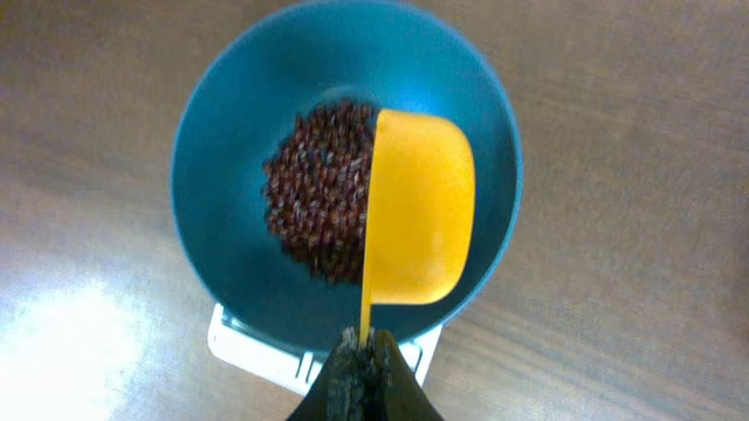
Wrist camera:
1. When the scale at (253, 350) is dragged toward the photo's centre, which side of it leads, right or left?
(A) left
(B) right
(B)
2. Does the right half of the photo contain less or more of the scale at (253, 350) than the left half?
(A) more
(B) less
(B)
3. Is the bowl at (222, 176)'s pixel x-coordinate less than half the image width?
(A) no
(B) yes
(B)
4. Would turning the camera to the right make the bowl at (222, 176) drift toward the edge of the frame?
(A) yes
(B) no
(A)
